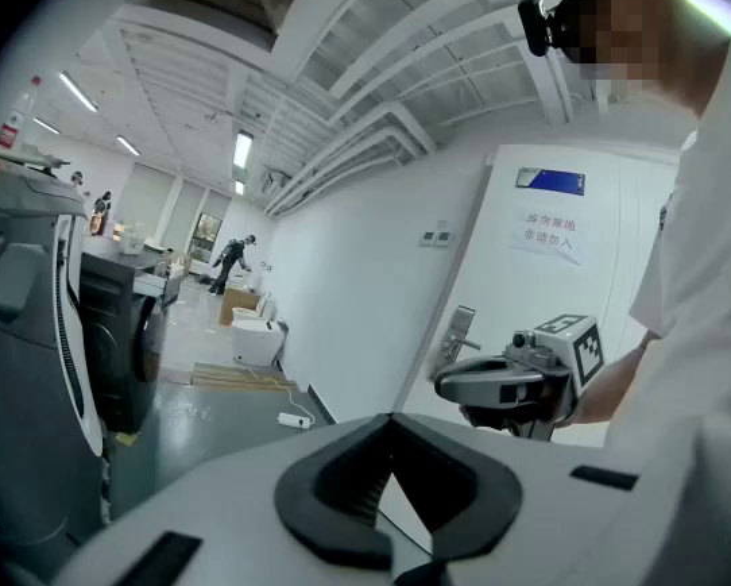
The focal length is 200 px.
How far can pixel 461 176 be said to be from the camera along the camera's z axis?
1084 mm

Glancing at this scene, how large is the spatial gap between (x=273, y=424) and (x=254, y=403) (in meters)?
0.294

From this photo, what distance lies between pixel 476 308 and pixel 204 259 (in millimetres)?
6147

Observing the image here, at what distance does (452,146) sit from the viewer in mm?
1220

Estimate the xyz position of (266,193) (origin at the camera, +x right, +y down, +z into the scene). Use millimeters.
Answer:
(-2214, -2215, 4191)

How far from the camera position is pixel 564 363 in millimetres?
141

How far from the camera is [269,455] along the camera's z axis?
5.9 centimetres

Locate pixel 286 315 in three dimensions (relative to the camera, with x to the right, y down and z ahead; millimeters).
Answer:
(-1092, 295, 2742)

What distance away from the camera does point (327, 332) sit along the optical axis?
5.830ft

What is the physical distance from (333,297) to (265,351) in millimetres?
1320

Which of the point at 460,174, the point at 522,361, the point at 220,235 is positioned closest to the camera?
the point at 522,361

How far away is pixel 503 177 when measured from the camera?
75.9 centimetres

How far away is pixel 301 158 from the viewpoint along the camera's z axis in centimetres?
278.7

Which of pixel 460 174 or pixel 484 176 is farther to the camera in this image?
pixel 460 174

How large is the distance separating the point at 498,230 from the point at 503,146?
51.0cm

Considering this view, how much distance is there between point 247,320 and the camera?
2.548 meters

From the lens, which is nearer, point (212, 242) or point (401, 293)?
point (401, 293)

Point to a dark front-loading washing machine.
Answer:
(119, 344)
